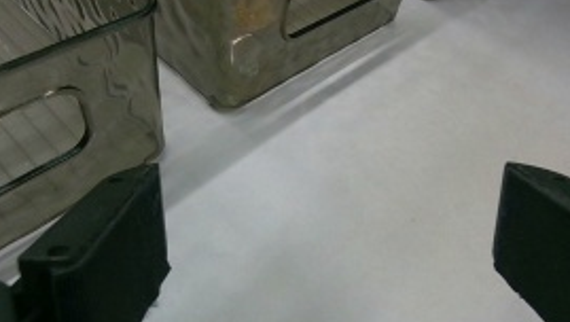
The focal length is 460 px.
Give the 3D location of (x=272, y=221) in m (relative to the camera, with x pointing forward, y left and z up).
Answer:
(0.194, 0.005, -0.025)

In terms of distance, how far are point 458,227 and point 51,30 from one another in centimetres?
22.7

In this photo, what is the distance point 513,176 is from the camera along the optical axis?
0.09m

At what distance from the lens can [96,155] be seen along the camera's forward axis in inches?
6.86

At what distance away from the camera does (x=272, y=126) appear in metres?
0.23

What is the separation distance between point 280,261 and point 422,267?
0.06 metres

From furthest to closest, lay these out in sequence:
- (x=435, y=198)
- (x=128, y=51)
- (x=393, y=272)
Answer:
1. (x=435, y=198)
2. (x=393, y=272)
3. (x=128, y=51)

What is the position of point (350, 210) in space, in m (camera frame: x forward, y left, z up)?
(0.203, -0.029, -0.022)

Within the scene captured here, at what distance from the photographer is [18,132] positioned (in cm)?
20.3

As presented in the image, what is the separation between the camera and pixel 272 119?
9.12 inches

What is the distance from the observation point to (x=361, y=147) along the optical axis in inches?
8.97

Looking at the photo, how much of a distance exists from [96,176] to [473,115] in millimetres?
196

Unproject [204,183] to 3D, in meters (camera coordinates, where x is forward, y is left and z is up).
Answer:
(0.202, 0.035, -0.010)

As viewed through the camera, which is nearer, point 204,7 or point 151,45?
point 151,45

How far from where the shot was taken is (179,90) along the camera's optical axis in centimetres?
23.6

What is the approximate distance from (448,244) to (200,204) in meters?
0.11

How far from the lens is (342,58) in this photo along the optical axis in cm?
27.0

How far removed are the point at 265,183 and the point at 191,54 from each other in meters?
0.07

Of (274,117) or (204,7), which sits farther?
(274,117)

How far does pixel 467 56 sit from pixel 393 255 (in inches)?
6.36

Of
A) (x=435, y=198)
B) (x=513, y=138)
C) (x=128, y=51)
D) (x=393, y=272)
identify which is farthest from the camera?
(x=513, y=138)

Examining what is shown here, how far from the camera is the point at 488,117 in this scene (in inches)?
10.01

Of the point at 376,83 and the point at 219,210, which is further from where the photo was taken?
the point at 376,83
